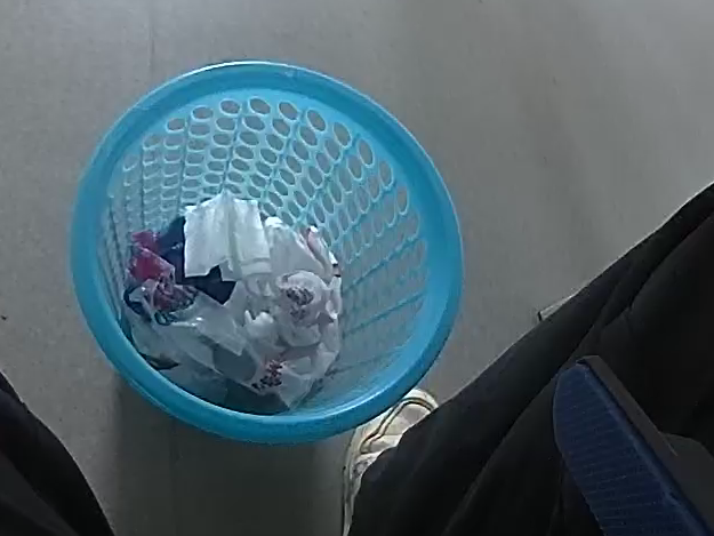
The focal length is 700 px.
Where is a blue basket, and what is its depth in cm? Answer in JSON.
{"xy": [282, 137], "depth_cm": 57.8}
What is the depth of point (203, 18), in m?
0.86
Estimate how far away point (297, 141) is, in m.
0.58
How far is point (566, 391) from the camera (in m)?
0.11
